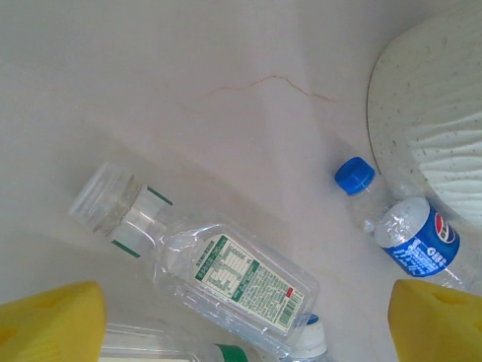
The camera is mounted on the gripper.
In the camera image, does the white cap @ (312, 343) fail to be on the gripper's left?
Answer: yes
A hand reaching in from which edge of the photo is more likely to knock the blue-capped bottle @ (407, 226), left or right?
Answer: right
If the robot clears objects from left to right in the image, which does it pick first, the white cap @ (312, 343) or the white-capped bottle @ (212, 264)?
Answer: the white-capped bottle
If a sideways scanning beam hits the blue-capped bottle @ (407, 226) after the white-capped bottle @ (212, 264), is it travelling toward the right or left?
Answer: right
